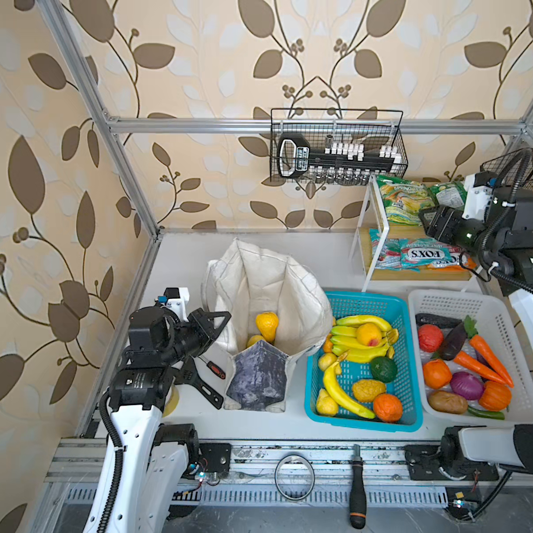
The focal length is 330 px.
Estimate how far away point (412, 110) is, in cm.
91.6
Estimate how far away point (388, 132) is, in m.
0.93
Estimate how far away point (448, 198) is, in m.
0.80
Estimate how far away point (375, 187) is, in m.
0.83
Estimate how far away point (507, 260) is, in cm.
49.0
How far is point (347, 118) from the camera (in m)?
0.93
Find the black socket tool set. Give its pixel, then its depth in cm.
(339, 164), 84.8 cm
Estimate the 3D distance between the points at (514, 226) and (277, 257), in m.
0.48
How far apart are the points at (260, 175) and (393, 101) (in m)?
0.42
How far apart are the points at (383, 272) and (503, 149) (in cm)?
56.7
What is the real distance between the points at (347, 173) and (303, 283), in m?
0.33
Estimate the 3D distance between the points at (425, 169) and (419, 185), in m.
0.27
